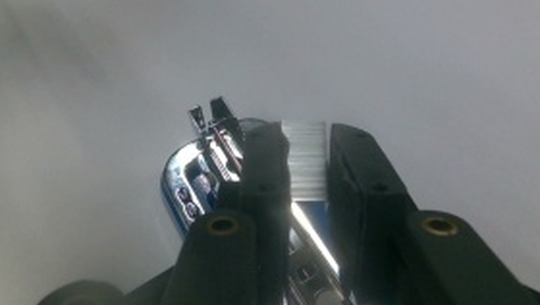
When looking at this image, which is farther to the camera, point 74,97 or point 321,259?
point 74,97

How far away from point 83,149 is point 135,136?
25 millimetres

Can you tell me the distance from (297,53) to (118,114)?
0.102 metres

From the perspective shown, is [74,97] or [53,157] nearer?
[53,157]

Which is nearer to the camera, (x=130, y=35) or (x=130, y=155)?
(x=130, y=155)

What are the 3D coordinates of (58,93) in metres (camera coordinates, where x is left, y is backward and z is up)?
(0.113, -0.221, 0.032)

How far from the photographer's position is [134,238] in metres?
0.175

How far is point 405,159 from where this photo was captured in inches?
7.53

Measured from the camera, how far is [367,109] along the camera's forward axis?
209mm

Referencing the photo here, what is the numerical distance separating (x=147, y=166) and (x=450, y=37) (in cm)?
17.8

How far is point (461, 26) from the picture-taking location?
0.238 metres

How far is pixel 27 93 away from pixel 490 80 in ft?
0.802

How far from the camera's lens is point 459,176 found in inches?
7.29

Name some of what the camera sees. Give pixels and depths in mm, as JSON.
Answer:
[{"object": "track", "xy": [313, 265], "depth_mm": 125}]

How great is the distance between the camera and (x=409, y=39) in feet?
0.768

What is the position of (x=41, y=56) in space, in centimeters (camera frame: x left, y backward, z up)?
(13.2, -23.8, 5.5)

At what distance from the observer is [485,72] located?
0.717ft

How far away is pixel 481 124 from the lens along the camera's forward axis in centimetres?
20.0
